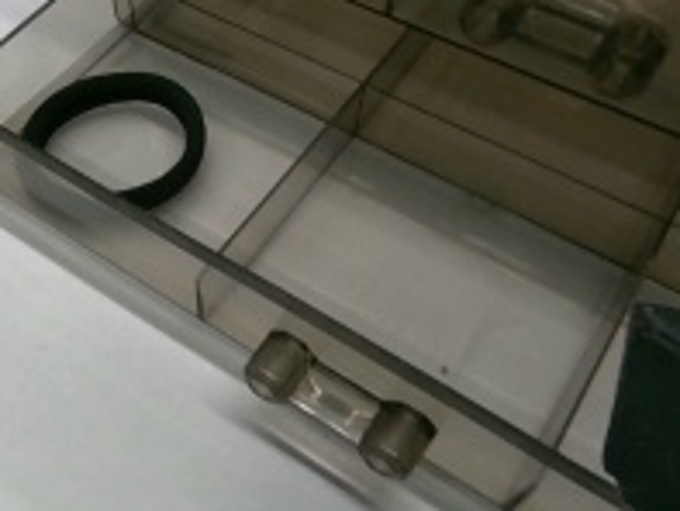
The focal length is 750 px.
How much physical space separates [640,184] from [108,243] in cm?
11.3

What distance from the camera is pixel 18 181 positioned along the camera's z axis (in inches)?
6.35

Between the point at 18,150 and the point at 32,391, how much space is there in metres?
0.05

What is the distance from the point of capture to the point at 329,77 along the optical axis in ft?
0.63

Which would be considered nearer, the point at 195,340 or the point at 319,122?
the point at 195,340

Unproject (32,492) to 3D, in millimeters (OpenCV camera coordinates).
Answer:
(-59, 46, 136)

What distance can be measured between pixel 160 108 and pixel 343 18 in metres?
0.06

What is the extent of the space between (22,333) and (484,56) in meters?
0.11

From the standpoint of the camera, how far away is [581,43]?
0.15 m

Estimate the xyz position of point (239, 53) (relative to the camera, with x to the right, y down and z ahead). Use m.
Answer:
(-0.027, -0.054, 0.199)

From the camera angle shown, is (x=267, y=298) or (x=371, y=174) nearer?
(x=267, y=298)

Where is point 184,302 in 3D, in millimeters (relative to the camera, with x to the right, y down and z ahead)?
(-34, 10, 160)

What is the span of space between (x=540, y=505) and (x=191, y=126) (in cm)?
11.5

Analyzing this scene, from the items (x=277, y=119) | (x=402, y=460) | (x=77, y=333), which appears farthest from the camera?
(x=277, y=119)

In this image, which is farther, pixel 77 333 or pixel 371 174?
pixel 371 174

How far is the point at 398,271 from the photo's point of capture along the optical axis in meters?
0.18

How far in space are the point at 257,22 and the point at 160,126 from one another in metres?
0.04

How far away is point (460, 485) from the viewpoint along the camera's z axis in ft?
0.48

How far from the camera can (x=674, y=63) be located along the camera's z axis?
14.9 cm

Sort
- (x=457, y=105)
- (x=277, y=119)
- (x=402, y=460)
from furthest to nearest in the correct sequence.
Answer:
1. (x=277, y=119)
2. (x=457, y=105)
3. (x=402, y=460)

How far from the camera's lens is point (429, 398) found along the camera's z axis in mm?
129

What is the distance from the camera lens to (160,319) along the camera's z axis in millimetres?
162

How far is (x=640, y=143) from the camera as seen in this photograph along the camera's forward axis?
0.16m
